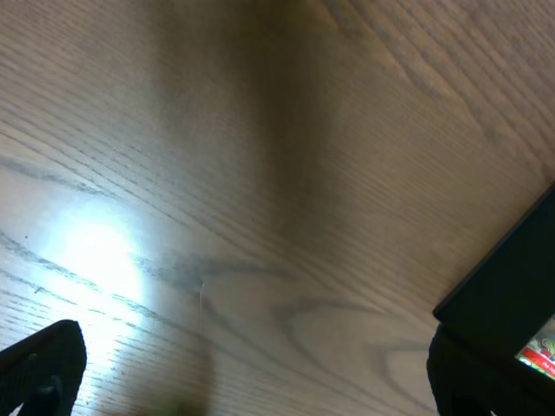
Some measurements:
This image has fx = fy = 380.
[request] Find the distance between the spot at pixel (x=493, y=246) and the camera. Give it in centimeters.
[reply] That's 37.1 cm.
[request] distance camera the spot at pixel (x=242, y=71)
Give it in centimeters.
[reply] It's about 26.4 cm away.
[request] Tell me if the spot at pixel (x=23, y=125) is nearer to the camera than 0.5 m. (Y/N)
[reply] Y
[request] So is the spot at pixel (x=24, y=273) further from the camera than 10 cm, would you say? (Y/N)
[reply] Y
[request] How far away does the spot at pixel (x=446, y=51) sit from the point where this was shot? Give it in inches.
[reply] It's about 12.2 in away.
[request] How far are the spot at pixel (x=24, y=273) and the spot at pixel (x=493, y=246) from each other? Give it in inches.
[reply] Approximately 15.8 in.
